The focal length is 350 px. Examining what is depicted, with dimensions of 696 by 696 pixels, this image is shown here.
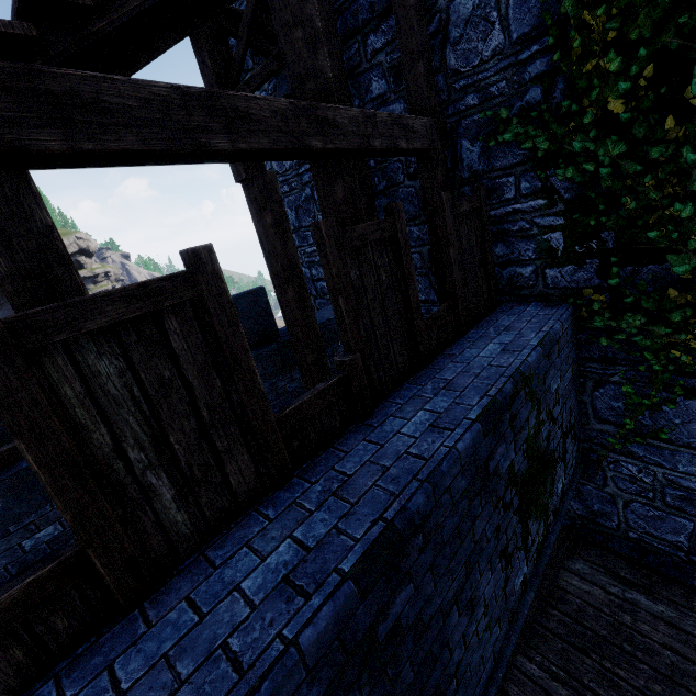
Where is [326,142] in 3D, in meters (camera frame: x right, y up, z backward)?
(-0.19, 1.83, -3.13)

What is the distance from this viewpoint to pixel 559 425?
4370 millimetres

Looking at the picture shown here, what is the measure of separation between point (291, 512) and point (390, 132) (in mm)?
3895

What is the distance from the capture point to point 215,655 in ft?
5.14

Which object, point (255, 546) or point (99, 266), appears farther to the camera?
point (99, 266)

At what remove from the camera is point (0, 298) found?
209 feet

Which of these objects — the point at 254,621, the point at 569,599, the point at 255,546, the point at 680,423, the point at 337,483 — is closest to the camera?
the point at 254,621

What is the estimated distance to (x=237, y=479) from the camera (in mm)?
2334

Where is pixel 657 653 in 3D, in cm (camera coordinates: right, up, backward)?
(370, -366, -419)

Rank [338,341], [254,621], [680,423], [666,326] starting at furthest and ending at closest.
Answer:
[338,341], [680,423], [666,326], [254,621]

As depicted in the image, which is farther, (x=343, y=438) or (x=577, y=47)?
(x=577, y=47)

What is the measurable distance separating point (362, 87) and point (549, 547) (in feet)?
23.4

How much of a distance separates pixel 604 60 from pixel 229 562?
539cm

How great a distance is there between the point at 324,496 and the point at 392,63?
19.6ft

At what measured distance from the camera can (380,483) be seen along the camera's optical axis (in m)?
2.33

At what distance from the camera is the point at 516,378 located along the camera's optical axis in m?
3.24

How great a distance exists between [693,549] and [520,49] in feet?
22.2

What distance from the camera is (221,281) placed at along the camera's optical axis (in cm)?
211

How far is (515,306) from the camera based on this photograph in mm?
4985

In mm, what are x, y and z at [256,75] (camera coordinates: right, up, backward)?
(-950, 2825, -3645)

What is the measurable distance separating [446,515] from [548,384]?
2.31m

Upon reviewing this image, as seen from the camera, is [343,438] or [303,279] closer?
[343,438]

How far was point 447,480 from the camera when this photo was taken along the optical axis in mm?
2390
